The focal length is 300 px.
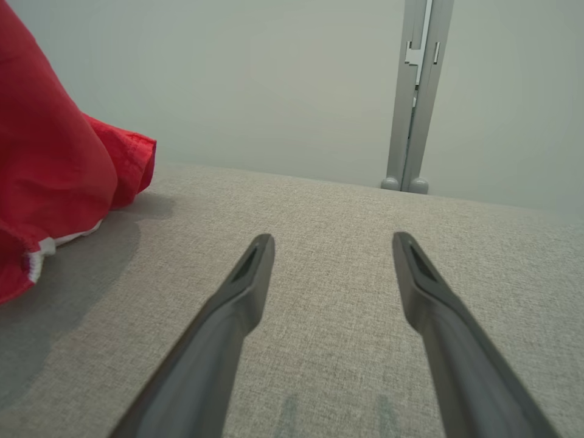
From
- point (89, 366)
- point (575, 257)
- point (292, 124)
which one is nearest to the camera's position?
point (89, 366)

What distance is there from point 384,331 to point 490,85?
18.93 inches

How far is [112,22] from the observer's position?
601mm

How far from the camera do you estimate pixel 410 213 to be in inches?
10.81

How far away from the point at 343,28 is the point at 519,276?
0.457 m

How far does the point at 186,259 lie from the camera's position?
0.235 m

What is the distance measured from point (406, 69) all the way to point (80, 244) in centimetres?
50.4

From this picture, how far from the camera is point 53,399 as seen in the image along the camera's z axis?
0.156 metres

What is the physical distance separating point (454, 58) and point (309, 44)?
241mm

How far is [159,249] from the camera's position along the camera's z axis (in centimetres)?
24.9

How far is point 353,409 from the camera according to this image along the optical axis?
140mm

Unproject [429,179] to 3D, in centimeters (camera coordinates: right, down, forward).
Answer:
(27.5, -8.0, 57.4)

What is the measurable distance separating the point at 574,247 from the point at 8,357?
15.93 inches

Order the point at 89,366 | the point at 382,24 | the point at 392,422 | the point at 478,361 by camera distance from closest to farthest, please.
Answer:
1. the point at 478,361
2. the point at 392,422
3. the point at 89,366
4. the point at 382,24

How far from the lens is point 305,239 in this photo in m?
0.247

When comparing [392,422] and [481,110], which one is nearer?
[392,422]

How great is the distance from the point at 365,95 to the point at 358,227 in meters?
0.359

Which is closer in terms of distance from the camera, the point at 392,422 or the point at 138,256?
the point at 392,422

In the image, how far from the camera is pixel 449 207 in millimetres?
282

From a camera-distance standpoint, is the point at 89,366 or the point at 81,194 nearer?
the point at 89,366

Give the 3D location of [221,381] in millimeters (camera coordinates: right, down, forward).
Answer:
(-16, 36, 68)

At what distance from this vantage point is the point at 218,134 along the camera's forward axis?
26.46 inches

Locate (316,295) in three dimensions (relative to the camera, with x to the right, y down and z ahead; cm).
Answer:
(1.6, 5.0, 19.7)
